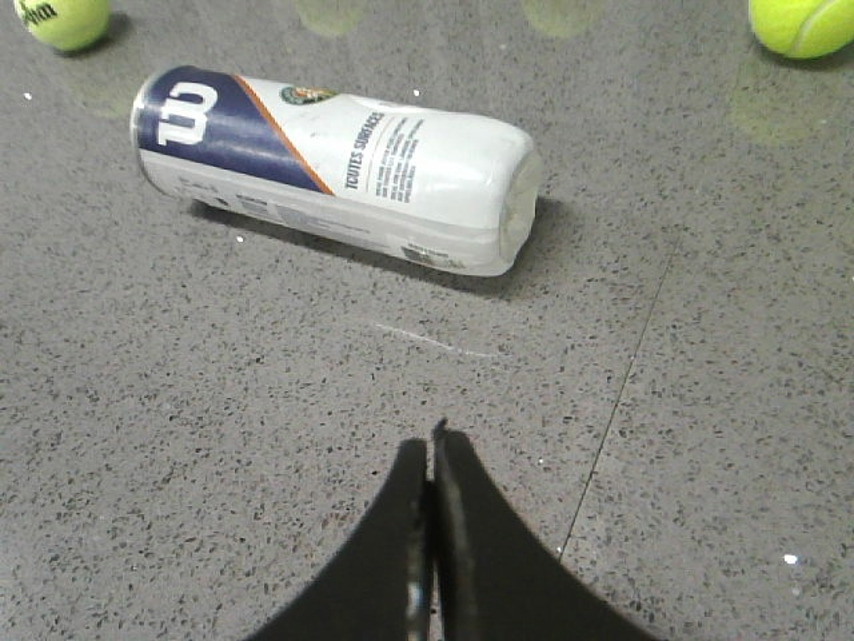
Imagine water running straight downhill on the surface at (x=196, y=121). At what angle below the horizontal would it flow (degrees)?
34 degrees
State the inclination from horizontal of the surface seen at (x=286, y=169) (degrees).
55 degrees
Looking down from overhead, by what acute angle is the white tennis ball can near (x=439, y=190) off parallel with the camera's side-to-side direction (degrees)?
23 degrees
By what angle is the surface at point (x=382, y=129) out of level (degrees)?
7 degrees
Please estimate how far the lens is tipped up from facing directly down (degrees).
38 degrees
